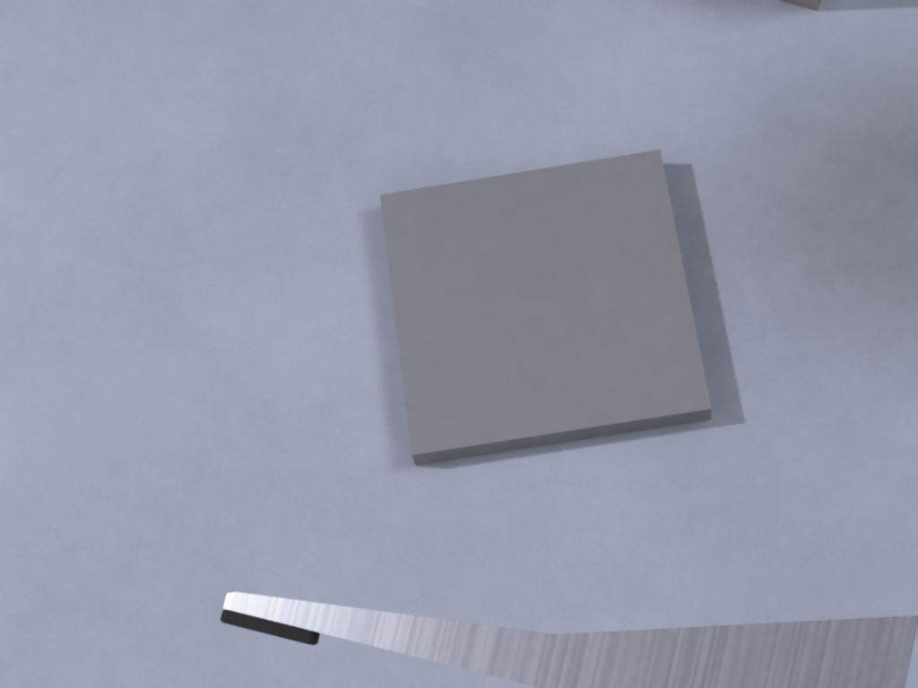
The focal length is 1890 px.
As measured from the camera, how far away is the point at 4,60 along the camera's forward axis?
535mm

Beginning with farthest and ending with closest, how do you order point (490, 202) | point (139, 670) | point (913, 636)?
point (490, 202) → point (139, 670) → point (913, 636)

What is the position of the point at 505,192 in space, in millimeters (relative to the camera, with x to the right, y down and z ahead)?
(12, -40, 492)

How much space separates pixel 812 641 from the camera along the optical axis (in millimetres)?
291

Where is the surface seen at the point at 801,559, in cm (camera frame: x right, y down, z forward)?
(8.2, 5.1, 45.0)

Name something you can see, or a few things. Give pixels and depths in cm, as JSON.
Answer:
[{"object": "tile", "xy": [541, 308], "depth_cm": 47.7}]

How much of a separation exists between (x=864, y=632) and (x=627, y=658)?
0.04 m

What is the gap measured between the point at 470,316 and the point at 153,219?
94mm

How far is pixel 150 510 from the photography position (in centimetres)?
47.3

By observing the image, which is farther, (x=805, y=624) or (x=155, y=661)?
(x=155, y=661)

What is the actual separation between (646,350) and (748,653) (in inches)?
7.18

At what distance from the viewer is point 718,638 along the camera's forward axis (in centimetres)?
29.4

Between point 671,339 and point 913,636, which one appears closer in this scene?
point 913,636

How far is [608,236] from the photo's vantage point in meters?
0.48

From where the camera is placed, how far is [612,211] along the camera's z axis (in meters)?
0.49

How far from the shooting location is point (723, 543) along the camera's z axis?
0.45 metres

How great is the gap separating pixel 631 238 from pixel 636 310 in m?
0.02

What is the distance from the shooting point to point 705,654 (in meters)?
0.29
